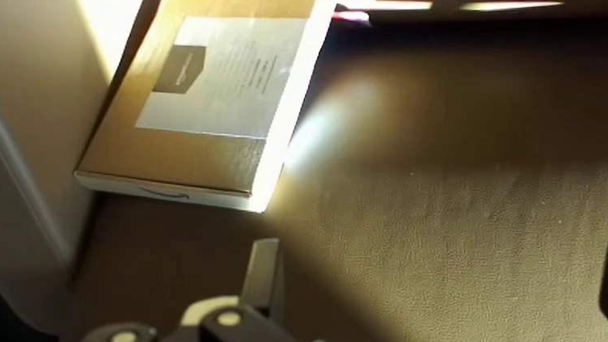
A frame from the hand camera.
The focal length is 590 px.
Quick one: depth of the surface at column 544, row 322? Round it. 0.39 meters.
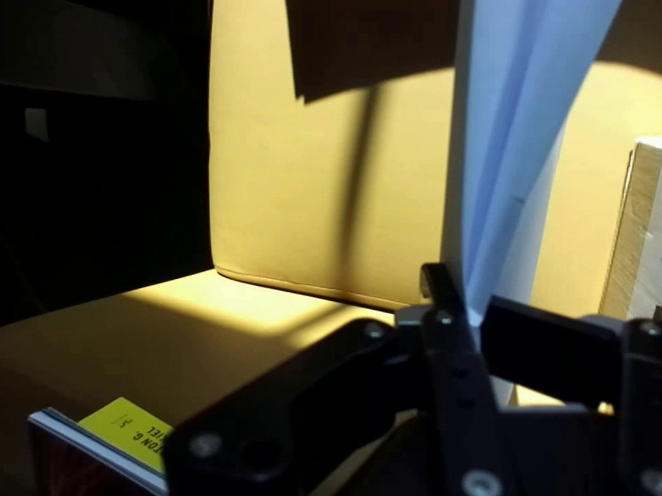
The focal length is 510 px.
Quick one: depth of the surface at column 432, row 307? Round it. 0.14 meters.
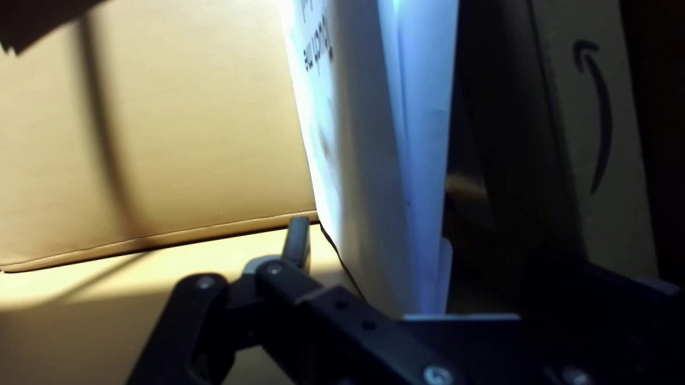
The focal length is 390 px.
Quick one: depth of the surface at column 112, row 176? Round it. 0.36 meters.
